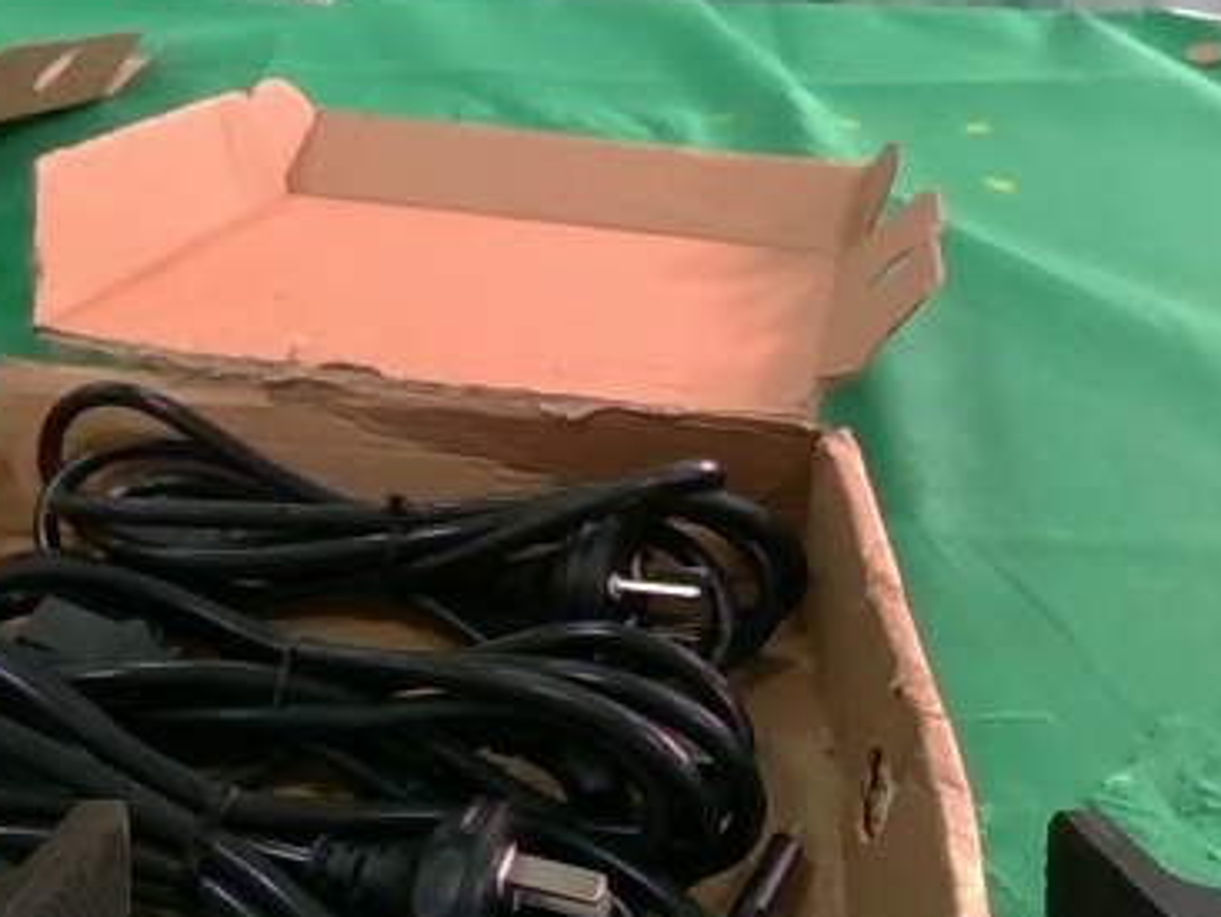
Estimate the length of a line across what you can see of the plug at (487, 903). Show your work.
True size ~ 5.2 cm
Edge pixels: (330, 895), (610, 910)
Size in the image = sqrt((610 - 330)**2 + (910 - 895)**2) = 280 px
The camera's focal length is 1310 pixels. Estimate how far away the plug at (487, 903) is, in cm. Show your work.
Distance from the camera = focal length * true size / size in the image = 1310 * 5.2 / 280 = 24.3 cm
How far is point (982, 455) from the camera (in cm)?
39.1
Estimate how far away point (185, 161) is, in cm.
46.7
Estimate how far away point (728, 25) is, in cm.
68.1
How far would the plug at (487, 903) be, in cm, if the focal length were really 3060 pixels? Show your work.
Distance from the camera = focal length * true size / size in the image = 3060 * 5.2 / 280 = 56.8 cm
